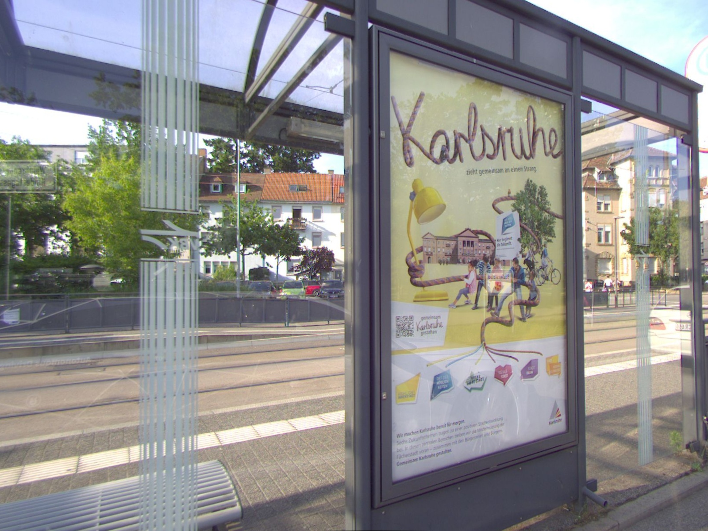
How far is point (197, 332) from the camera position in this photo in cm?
1004

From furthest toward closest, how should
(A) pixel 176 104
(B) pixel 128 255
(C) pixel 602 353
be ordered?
(C) pixel 602 353 → (B) pixel 128 255 → (A) pixel 176 104

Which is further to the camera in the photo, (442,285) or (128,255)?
(442,285)

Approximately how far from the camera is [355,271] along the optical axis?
161 centimetres

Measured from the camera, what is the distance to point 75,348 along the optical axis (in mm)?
8986

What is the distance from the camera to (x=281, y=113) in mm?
1585

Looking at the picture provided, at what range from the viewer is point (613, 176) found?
5339 centimetres

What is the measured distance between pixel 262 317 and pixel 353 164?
12432 mm

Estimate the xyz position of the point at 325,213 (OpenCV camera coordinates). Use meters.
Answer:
(-0.11, -0.19, 1.67)

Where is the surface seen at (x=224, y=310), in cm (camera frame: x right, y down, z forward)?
(-380, 127, 1306)

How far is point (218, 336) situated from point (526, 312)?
29.9ft

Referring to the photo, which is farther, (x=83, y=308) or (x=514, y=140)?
(x=83, y=308)

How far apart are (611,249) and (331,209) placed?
60.8 m

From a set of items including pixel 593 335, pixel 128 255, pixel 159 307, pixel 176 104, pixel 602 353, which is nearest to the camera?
pixel 176 104

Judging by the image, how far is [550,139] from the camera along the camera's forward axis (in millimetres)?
2324

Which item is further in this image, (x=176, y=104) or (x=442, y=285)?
(x=442, y=285)

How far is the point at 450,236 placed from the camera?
6.43ft

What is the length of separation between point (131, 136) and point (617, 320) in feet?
54.5

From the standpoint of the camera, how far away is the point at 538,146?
89.6 inches

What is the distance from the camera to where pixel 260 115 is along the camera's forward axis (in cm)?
160

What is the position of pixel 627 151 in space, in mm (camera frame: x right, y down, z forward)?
(1721, -688, 2655)

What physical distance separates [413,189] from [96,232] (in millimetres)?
1186

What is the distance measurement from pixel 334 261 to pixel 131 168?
77cm
